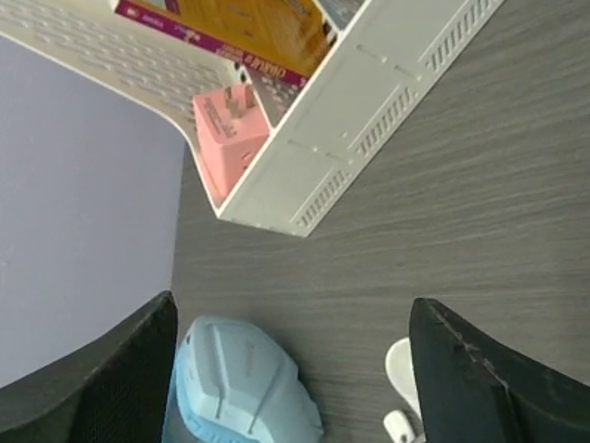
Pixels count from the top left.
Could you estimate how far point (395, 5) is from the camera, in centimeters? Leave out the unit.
35.2
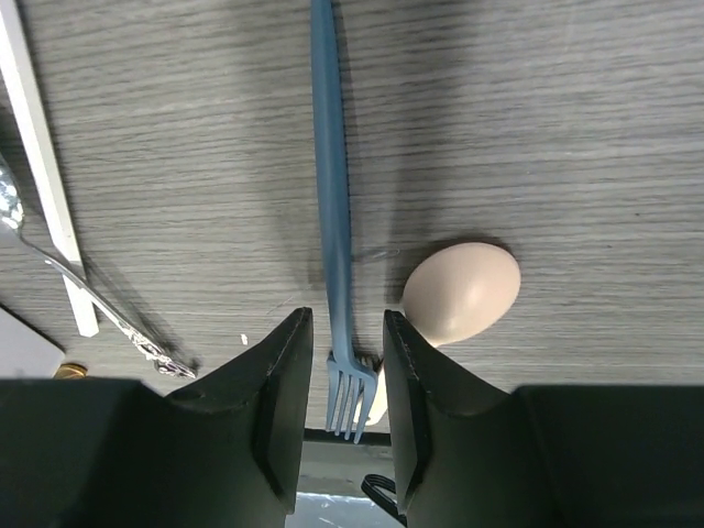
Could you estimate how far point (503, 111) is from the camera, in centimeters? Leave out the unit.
9.4
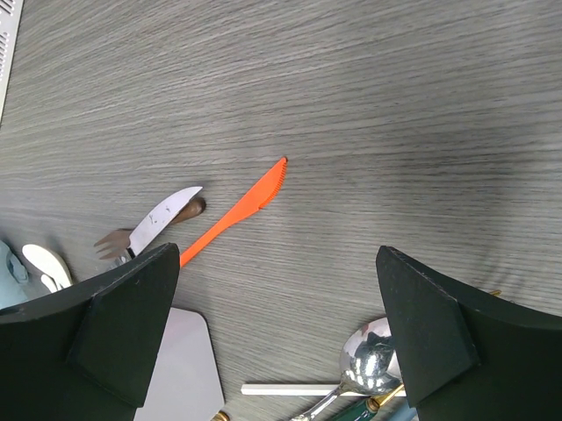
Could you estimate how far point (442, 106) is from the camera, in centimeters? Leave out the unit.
14.9
